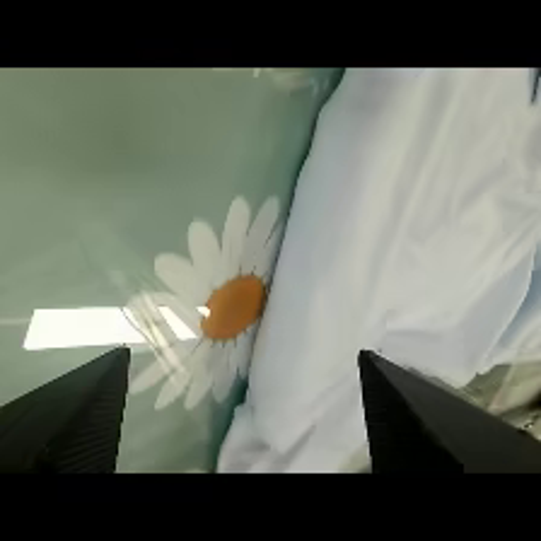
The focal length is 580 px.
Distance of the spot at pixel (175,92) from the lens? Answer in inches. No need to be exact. It's roughly 8 inches from the lens.
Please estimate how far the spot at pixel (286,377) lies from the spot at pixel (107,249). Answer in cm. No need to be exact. Straight line: 13 centimeters.
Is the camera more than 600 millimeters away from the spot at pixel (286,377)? no
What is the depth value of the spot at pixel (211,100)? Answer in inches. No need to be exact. Approximately 9 inches.
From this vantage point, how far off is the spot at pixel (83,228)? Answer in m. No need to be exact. Estimated at 0.21 meters.
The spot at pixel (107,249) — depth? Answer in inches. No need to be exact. 9 inches, roughly.
